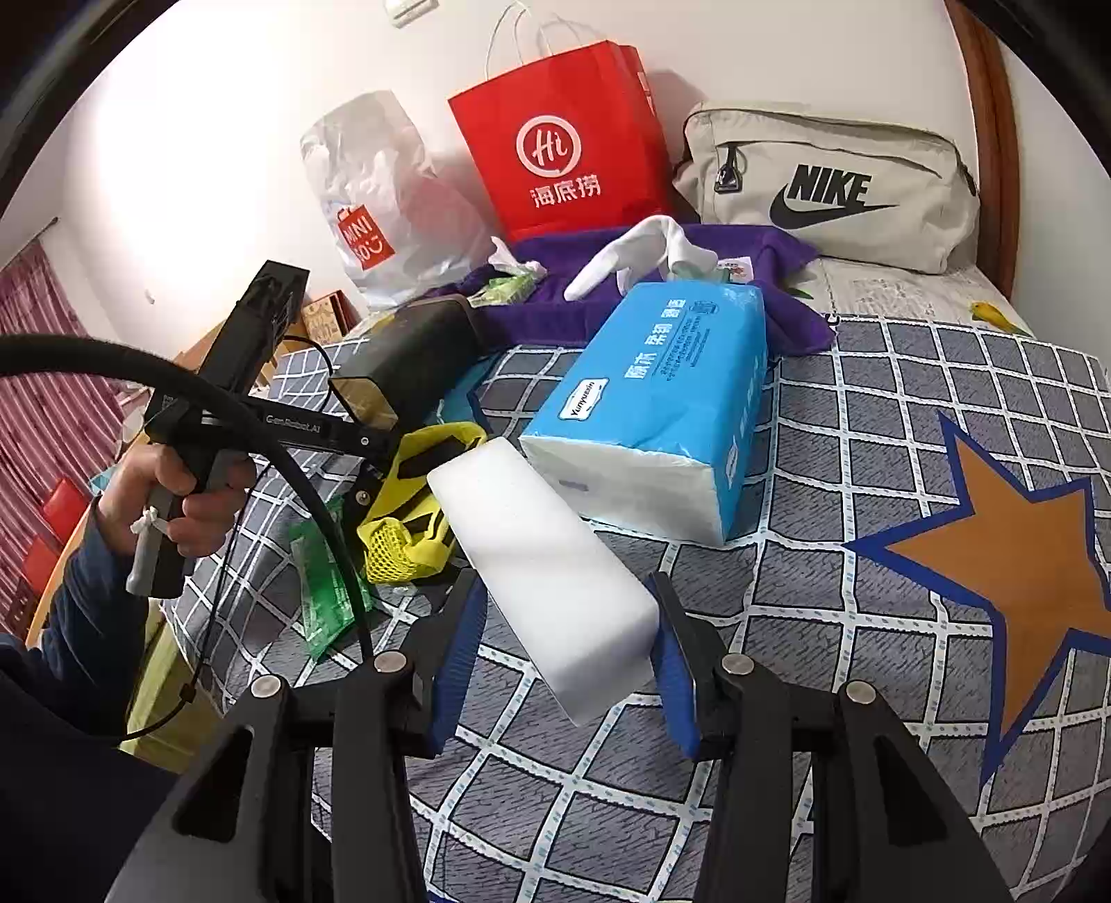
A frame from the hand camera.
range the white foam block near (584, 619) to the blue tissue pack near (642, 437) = 8.3 centimeters
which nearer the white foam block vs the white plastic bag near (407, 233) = the white foam block
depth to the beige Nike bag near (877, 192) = 26.9 centimeters
